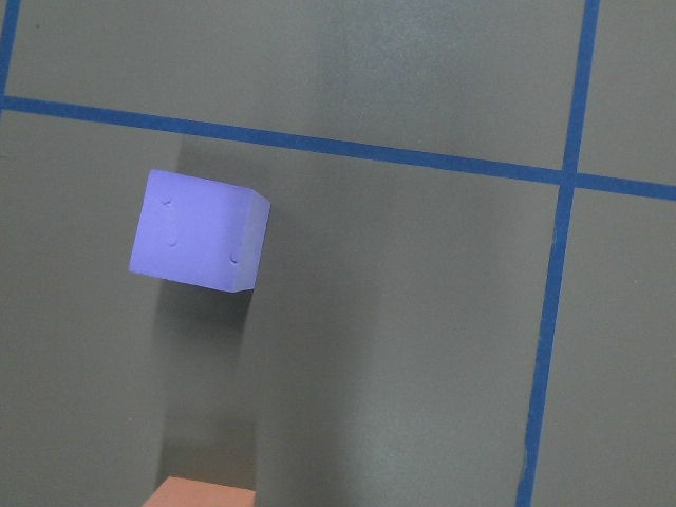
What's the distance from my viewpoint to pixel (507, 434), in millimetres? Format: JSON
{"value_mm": 328}
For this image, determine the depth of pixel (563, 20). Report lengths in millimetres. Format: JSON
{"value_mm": 336}
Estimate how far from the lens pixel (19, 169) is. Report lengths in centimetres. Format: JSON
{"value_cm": 34.1}
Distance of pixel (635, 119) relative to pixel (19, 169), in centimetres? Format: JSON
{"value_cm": 42.8}
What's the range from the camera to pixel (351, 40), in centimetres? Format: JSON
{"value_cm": 33.9}
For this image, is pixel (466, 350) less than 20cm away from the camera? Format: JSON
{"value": false}
